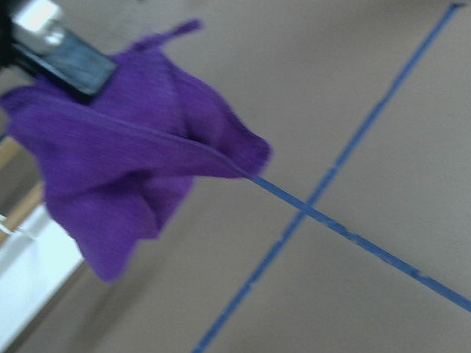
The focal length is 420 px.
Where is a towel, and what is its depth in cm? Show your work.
Position in the image: (131, 160)
Edges: (44, 194), (220, 95)
Apparent size = √((220 − 44)² + (194 − 95)²) = 202 px
Physical size ≈ 11.3 cm
Distance = focal length × physical size ÷ apparent size = 420 × 11.3 ÷ 202 = 23.5 cm
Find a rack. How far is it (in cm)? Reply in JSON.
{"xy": [9, 285], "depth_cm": 48.5}
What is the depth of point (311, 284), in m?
0.428
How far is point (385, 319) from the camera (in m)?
0.403
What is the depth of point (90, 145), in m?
0.218
